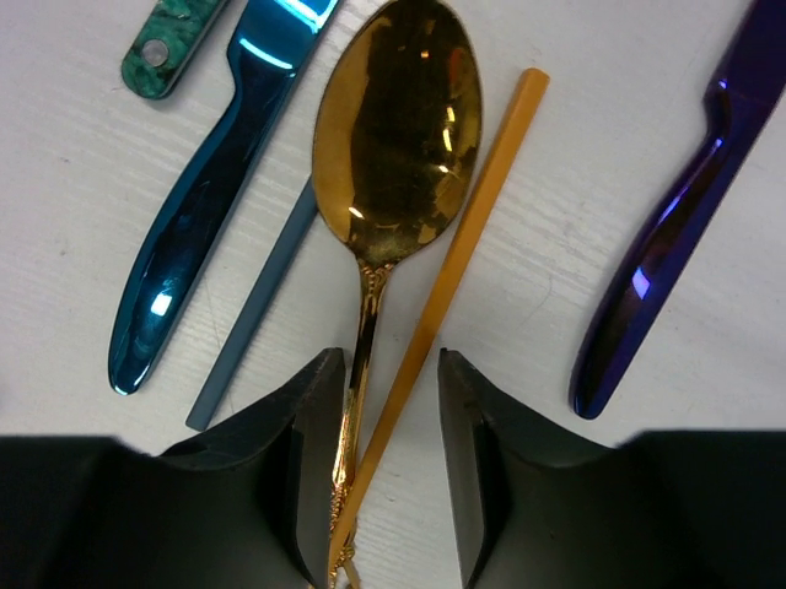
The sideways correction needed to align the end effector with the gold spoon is 2 mm to the right.
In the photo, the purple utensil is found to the right of the gripper.
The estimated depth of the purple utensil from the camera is 132 mm.
